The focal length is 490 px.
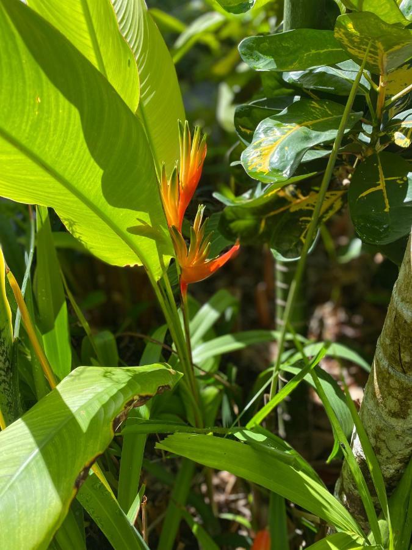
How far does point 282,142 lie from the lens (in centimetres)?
57

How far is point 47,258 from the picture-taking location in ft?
2.51

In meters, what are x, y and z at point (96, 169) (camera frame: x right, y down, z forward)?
(-0.12, -0.11, 0.52)

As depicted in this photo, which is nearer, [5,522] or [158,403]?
[5,522]

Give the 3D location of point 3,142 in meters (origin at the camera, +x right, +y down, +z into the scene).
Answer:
(-0.20, -0.13, 0.47)

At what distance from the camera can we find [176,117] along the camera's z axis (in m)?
0.70

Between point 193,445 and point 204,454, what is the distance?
0.02 meters

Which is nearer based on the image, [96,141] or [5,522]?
[5,522]

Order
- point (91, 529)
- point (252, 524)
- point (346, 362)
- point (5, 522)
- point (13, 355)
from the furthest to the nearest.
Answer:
point (346, 362) > point (252, 524) > point (91, 529) > point (13, 355) > point (5, 522)

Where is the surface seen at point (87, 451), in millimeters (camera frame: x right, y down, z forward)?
(-107, 159, 442)

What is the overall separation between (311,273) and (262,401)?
1199 millimetres

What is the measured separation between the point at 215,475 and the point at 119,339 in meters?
0.50

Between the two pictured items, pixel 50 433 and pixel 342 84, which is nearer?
pixel 50 433

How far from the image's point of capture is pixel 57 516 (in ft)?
1.31

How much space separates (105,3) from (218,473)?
112 cm

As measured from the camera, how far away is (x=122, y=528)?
565mm

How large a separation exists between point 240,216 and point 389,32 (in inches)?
14.1

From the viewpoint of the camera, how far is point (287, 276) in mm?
1044

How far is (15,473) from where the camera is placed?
42cm

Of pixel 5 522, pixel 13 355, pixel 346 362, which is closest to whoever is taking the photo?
pixel 5 522

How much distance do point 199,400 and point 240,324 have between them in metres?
1.10

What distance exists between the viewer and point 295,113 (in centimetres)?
63

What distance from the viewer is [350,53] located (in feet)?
1.81
